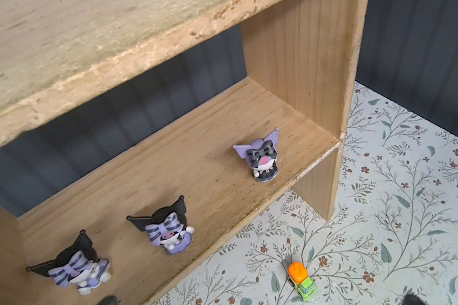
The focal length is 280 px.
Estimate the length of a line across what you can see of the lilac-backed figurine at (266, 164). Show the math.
True span ≈ 5.1 cm
Endpoints: (256, 139), (272, 178)
Span in pixels = √((272 − 256)² + (178 − 139)²) = 42 px
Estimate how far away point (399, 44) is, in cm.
66.5
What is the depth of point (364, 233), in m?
0.510
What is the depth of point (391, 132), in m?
0.644
